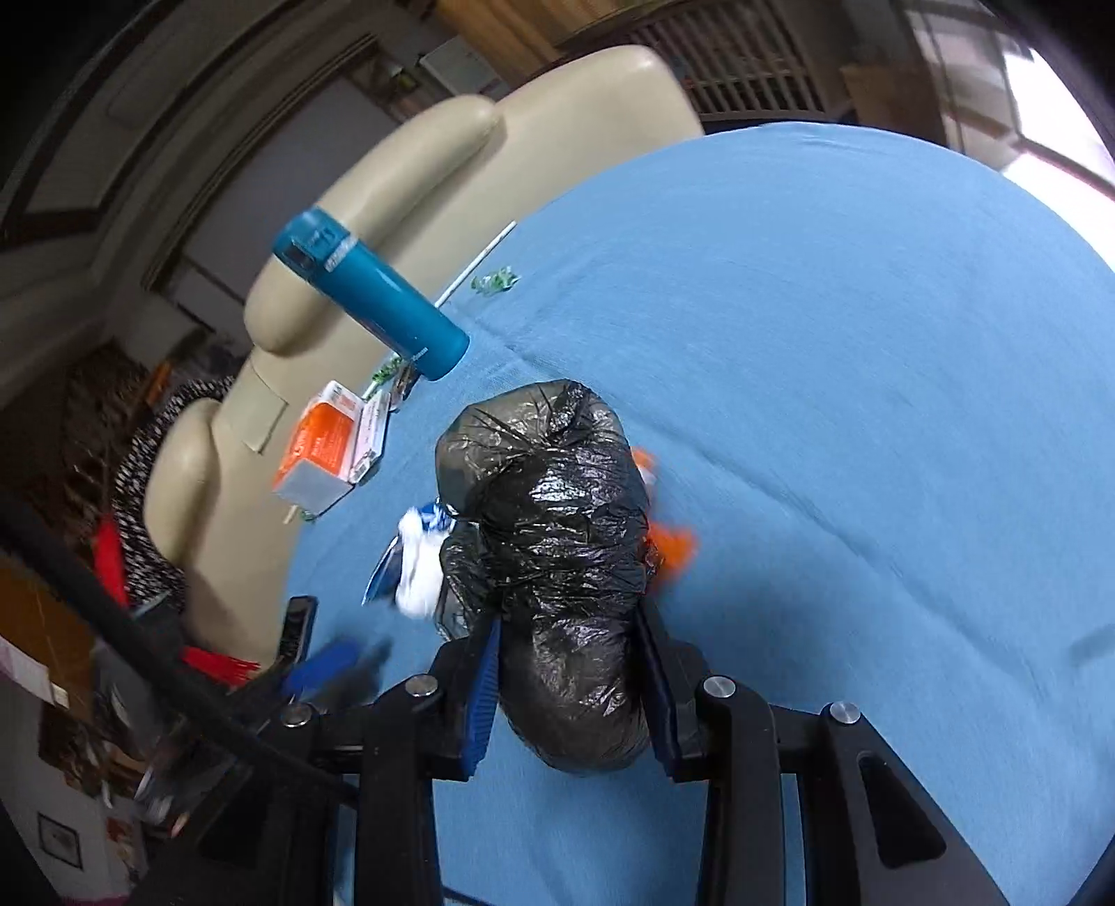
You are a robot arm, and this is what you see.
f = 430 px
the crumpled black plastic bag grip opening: 0.05m
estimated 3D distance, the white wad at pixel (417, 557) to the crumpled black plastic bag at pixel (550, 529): 0.15m
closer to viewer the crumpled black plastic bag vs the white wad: The crumpled black plastic bag
